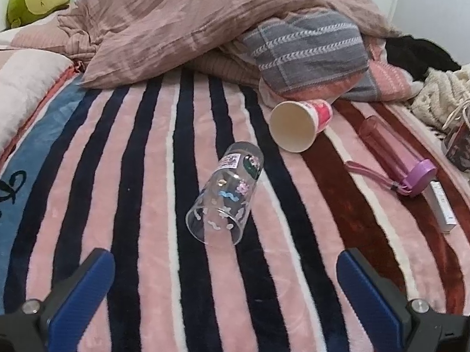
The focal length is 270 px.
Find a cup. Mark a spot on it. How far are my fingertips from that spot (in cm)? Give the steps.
Where the fingertips would meet: at (224, 241), depth ≈ 13.1 cm
Cup: at (297, 123), depth ≈ 39.3 cm
Forward = object depth - fingertip depth = 39.3 - 13.1 = 26.2 cm
Right of the fingertips ≈ 11.2 cm
Down from the fingertips ≈ -11.0 cm
Distance = sqrt(forward^2 + right^2 + down^2) = sqrt(26.2^2 + 11.2^2 + (-11.0)^2) = 30.5 cm
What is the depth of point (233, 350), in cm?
20.8
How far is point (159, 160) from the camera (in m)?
0.368
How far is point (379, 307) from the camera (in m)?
0.068
